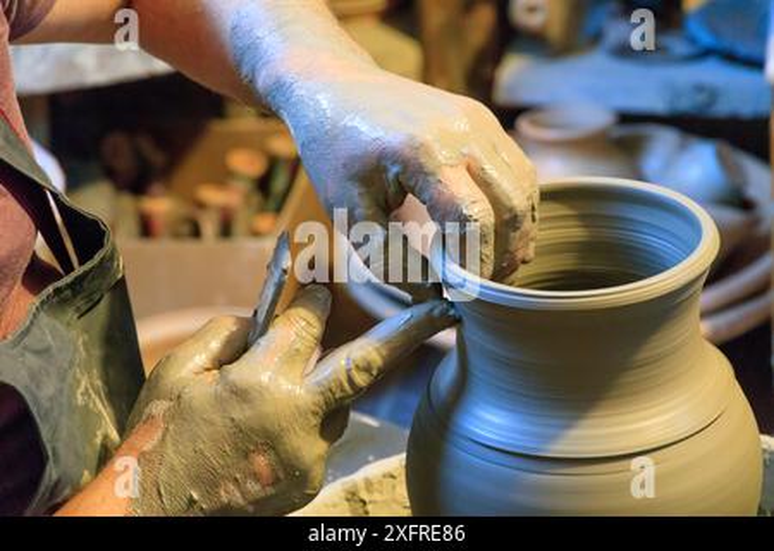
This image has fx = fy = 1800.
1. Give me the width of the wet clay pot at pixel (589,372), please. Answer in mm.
The wet clay pot at pixel (589,372): about 175 mm.
